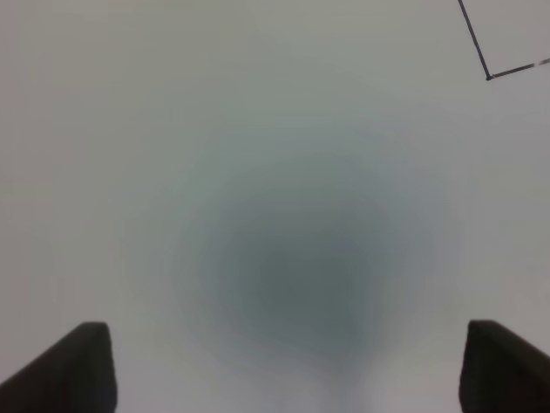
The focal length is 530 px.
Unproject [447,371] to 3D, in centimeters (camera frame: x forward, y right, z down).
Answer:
(38.0, 12.2, 11.7)

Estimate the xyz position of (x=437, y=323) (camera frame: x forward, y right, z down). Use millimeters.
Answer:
(386, 118, 84)

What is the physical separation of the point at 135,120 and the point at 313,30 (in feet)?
0.541

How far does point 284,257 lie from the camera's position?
1.347ft

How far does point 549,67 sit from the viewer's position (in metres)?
0.397

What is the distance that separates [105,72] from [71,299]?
0.193 meters

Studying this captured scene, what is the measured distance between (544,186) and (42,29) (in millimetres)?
434

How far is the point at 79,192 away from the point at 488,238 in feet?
1.068

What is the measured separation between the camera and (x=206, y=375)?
40.7 centimetres

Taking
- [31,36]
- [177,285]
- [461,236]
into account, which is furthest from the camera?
[31,36]

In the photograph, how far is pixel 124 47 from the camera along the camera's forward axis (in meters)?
0.457

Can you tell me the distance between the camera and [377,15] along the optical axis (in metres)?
0.424

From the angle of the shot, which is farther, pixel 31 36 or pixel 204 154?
pixel 31 36

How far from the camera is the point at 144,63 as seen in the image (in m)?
0.452

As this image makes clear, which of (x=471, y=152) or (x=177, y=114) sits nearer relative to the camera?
(x=471, y=152)

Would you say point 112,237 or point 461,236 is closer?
point 461,236

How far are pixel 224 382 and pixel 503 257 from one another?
22.5cm

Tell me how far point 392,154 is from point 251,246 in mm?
130

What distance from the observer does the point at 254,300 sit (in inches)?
16.12

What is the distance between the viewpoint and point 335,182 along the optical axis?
412mm

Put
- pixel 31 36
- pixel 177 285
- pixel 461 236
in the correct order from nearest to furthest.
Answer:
pixel 461 236 → pixel 177 285 → pixel 31 36

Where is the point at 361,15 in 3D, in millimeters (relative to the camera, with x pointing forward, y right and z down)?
(426, 69, -153)

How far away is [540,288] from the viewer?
37.8 centimetres
